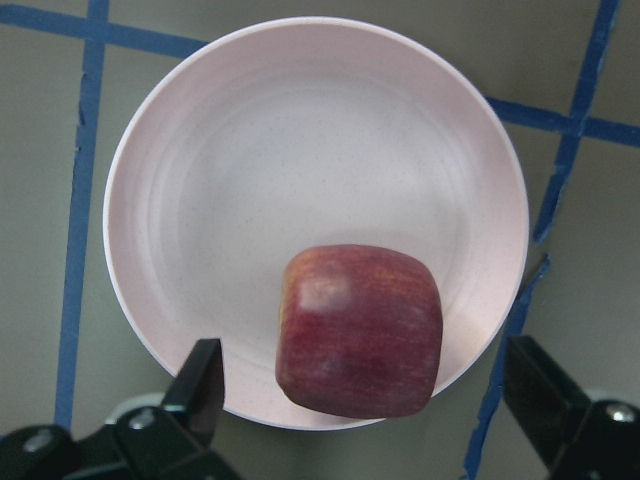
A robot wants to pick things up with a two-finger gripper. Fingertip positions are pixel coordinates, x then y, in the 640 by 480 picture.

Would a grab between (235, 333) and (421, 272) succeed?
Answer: No

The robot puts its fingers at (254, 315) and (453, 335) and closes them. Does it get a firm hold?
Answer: Yes

